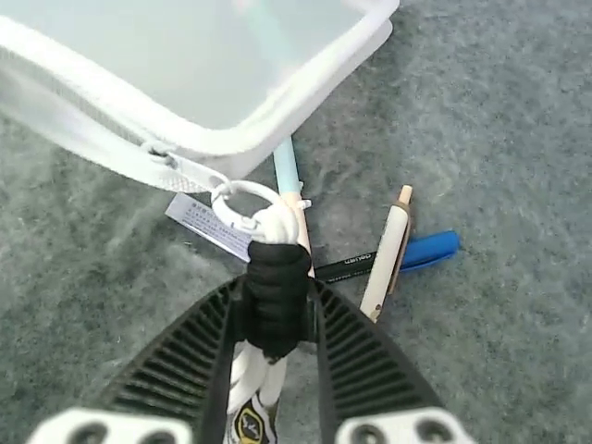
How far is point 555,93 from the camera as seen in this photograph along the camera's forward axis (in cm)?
27.2

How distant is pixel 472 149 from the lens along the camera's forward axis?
0.856ft

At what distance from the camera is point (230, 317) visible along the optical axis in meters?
0.11

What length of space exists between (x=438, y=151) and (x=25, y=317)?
10.22 inches

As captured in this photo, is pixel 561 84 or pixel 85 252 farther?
pixel 561 84

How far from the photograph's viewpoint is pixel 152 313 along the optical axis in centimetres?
23.4

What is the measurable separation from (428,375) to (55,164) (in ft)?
0.82

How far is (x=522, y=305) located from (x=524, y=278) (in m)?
0.01

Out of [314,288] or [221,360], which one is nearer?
[221,360]

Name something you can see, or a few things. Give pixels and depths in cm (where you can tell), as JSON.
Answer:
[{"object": "black pen", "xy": [342, 268], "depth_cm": 23.4}, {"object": "ring", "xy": [242, 198]}, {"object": "beige pen", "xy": [388, 251], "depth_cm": 22.5}, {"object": "black-and-white zipper pull cord", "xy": [275, 278]}, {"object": "pale blue pencil", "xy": [285, 166], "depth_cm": 24.1}, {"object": "blue pen", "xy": [427, 251], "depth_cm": 23.7}]

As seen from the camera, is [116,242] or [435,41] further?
[435,41]

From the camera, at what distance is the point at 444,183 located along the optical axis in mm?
255

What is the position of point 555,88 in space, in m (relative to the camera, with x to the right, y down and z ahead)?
(0.163, -0.088, 0.273)

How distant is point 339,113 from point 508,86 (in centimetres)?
11.2

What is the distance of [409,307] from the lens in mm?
237

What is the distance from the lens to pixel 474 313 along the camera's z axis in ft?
0.78

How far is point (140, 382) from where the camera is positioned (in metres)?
0.09

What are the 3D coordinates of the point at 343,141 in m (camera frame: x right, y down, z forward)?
(0.024, -0.051, 0.260)
